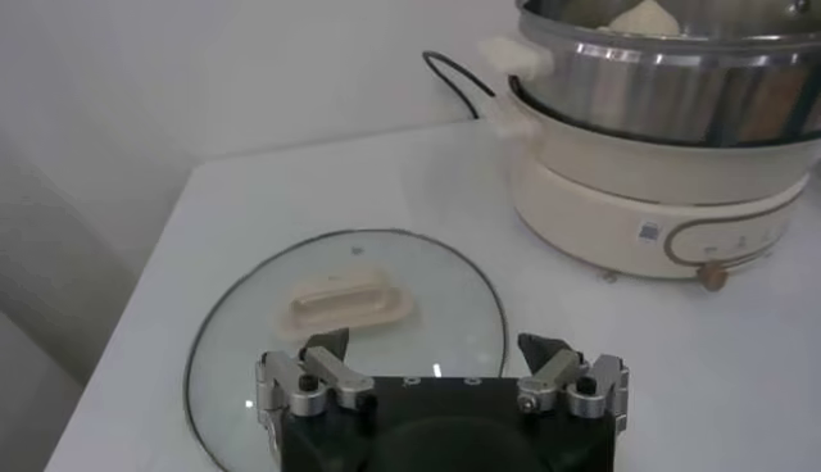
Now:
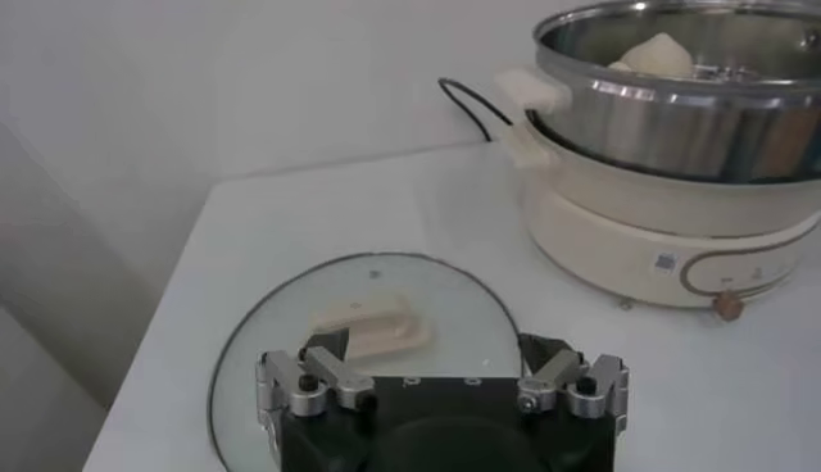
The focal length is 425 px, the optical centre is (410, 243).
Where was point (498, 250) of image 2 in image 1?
[483, 225]
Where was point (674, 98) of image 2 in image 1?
[659, 58]
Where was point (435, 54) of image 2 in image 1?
[419, 26]
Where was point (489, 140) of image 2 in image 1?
[476, 117]
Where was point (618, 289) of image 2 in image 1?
[603, 261]
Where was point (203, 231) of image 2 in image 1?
[181, 211]
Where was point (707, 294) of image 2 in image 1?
[691, 264]
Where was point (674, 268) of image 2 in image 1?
[657, 238]
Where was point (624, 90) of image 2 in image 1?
[608, 52]
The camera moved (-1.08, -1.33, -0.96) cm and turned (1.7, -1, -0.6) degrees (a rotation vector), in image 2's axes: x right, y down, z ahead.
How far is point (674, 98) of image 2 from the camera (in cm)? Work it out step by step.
Same point in image 1: (659, 58)
Lens distortion: small
With the camera's turn undone = (659, 58) rotated by (-1.7, 1, 0.6) degrees = (668, 74)
Disparity in y = 74 - 98 = -24 px
Pixels from centre = 74 - 243 = -169 px
Depth = (focal length * move down - pixels from centre * move ahead) / disparity = (425 * (-1.33) - (-169) * (-0.96)) / (-24) = (-565.25 - 162.24) / (-24) = -727.49 / (-24) = 30.3 cm
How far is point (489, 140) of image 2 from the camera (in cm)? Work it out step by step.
Same point in image 1: (476, 117)
Lens distortion: small
With the camera's turn undone = (476, 117) rotated by (-1.7, 1, 0.6) degrees = (484, 131)
Disparity in y = 131 - 140 = -9 px, too small to triangulate
Depth ≈ 71.9 cm
